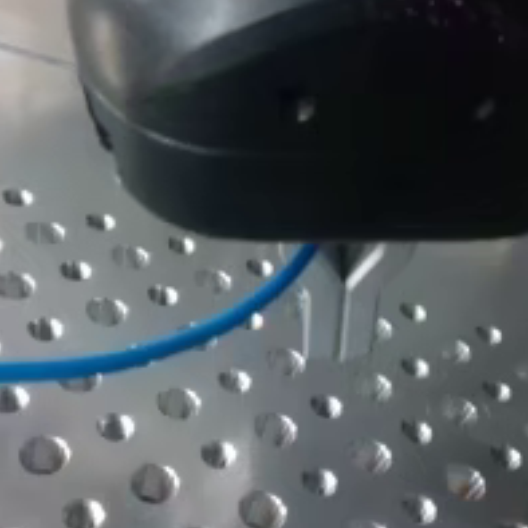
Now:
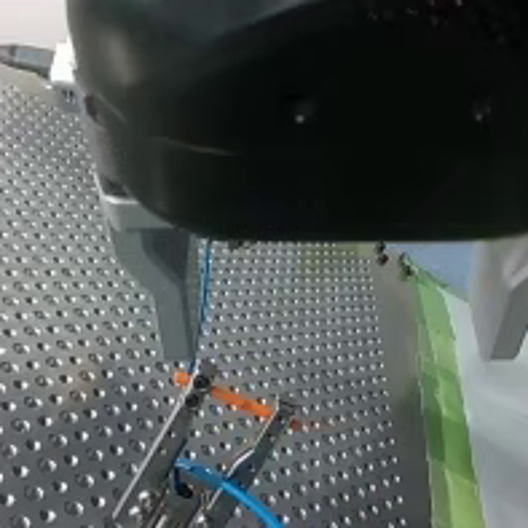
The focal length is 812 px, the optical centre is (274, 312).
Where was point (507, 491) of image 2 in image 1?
out of view
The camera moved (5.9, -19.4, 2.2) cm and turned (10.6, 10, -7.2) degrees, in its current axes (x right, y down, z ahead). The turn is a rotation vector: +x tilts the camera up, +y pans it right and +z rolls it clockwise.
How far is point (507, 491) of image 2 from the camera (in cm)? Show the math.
Match in image 1: out of view, so can't triangulate
Depth ~ 59.9 cm
